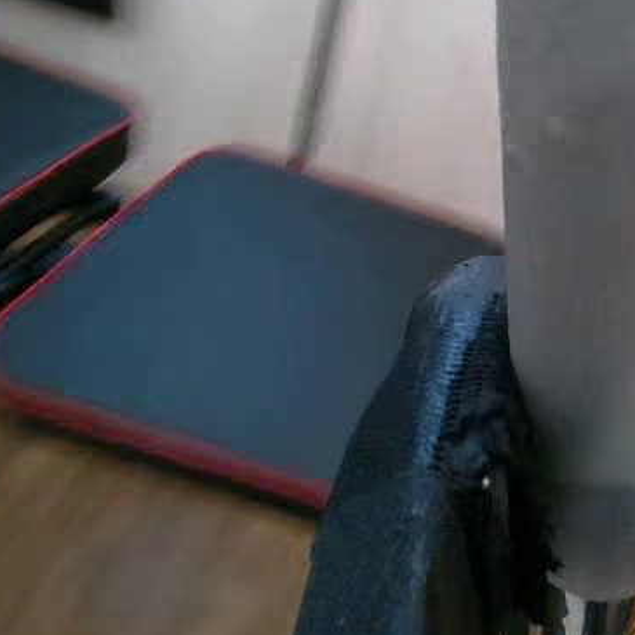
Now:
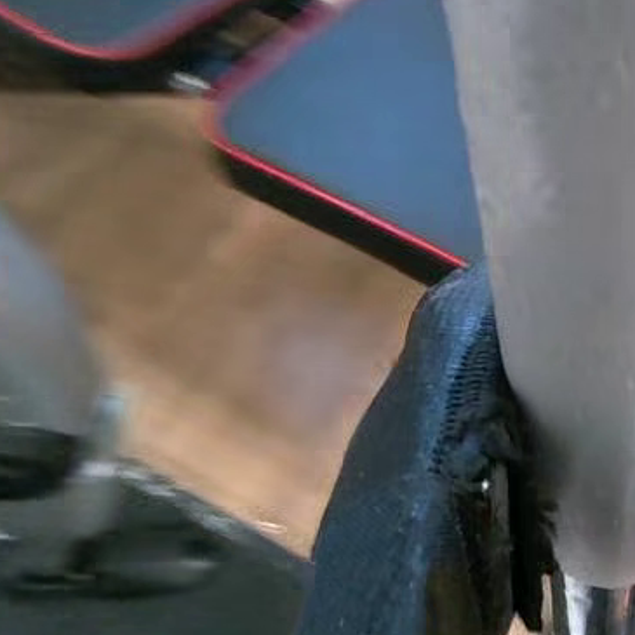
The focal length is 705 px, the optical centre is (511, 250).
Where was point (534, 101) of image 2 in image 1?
moved
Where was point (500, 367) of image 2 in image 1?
on the gripper
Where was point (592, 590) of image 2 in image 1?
on the gripper
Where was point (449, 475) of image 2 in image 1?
on the gripper
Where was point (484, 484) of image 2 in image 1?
on the gripper
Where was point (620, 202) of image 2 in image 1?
moved
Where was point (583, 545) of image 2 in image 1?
on the gripper
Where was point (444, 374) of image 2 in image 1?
on the gripper
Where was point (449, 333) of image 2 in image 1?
on the gripper
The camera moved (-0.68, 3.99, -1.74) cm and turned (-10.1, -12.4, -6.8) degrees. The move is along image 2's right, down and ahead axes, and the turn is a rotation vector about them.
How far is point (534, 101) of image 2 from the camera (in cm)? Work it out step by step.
In image 1: it moved, so can't triangulate
Depth by eye ≈ 5.8 cm
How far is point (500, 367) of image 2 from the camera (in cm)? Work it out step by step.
In image 1: it moves with the camera, so can't triangulate
Depth by eye ≈ 6.7 cm
